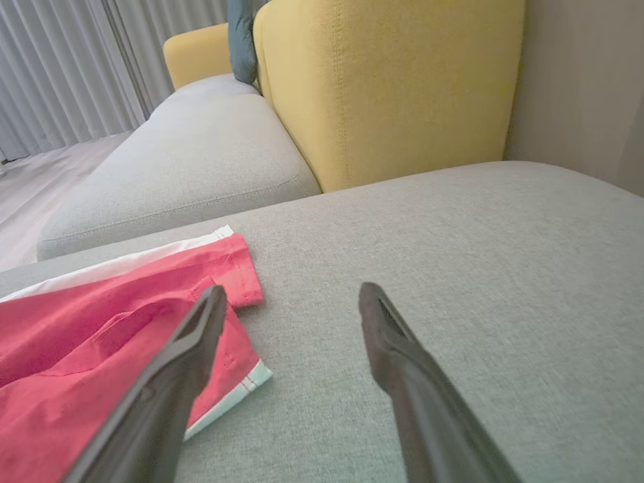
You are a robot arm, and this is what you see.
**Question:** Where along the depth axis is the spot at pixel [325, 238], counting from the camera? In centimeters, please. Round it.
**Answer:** 33

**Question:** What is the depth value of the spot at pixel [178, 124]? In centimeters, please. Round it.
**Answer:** 104

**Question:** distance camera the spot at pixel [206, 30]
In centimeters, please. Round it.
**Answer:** 242

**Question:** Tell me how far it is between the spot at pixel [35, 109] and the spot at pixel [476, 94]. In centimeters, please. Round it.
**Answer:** 405

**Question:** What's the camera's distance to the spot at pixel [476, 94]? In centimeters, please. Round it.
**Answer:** 54

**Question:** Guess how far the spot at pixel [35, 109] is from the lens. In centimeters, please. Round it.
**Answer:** 300

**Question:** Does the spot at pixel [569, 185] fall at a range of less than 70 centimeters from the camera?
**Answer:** yes

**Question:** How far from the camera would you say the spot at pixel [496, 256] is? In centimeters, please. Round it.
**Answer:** 28

